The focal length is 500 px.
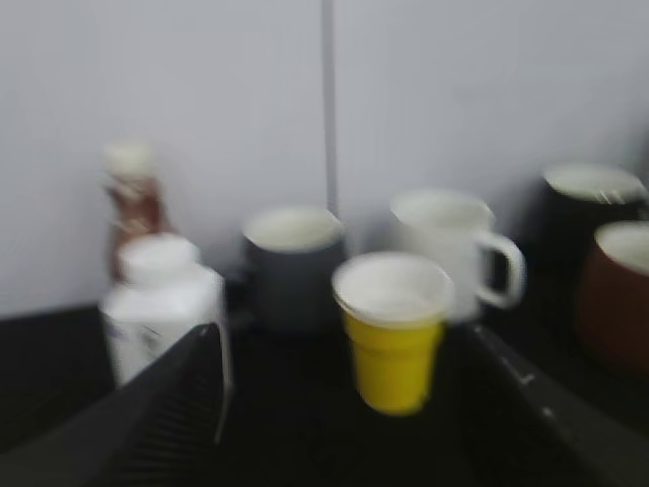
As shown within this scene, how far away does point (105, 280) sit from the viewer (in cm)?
52.8

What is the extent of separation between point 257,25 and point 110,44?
0.126 m

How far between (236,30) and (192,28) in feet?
0.126

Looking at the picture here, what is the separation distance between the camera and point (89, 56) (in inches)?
17.00

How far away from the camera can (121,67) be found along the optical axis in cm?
44.1

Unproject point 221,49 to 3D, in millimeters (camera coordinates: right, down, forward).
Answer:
(-92, -159, 449)

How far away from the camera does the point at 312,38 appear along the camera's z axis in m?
0.461

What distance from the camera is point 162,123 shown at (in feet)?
1.540

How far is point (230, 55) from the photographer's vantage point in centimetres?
45.3

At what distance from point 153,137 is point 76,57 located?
9.0cm

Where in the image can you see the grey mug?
(293, 267)

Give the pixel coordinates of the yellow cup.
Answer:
(394, 331)

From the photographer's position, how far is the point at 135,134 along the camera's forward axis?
1.538ft

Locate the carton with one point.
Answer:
(161, 315)

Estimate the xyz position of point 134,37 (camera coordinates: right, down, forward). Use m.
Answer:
(-0.163, -0.163, 0.432)

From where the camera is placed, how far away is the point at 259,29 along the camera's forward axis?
1.466 ft

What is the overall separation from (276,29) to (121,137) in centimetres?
17.4
